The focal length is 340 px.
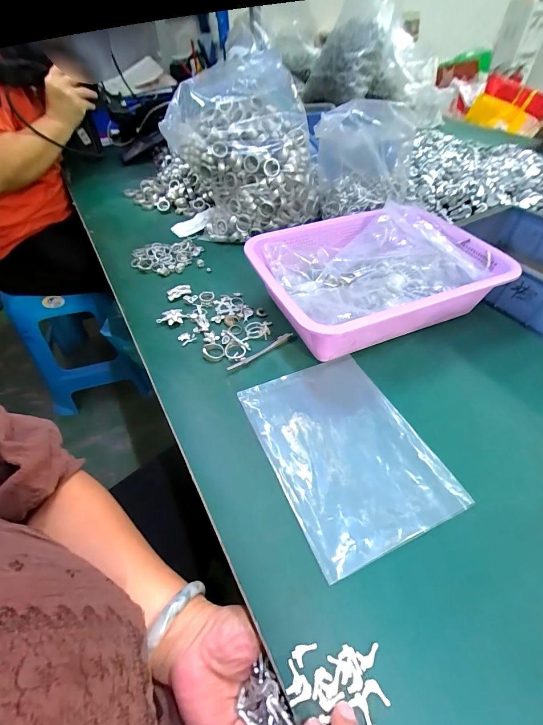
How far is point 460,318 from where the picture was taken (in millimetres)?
466

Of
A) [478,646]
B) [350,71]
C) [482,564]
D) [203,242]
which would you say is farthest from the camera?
[350,71]

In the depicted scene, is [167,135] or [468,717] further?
[167,135]

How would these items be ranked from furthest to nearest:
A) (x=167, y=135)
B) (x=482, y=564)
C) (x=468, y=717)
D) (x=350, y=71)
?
(x=350, y=71) > (x=167, y=135) > (x=482, y=564) > (x=468, y=717)

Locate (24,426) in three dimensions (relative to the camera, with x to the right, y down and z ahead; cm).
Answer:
(-19.8, 5.1, 27.2)

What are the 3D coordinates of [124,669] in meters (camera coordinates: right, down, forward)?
(-0.076, 0.159, 0.175)

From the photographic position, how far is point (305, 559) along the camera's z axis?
0.266 m

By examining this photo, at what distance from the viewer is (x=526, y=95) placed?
1.659m

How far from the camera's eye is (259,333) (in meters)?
0.440

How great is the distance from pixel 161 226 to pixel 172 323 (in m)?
0.302

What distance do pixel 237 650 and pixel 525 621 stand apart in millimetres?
208

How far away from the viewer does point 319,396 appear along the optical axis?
375mm

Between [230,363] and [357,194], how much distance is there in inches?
15.02

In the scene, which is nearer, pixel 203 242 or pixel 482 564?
pixel 482 564

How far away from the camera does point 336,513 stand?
28.9cm

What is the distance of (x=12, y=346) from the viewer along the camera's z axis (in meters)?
1.545

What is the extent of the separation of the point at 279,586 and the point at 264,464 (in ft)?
0.336

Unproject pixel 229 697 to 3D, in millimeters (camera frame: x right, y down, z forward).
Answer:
(-30, 236, 239)

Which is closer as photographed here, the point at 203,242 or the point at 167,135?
the point at 167,135

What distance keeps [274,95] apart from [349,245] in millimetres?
278

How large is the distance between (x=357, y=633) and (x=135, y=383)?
109.7cm

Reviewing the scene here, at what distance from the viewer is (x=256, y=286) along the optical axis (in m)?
0.502

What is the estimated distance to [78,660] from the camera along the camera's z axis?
0.157 metres
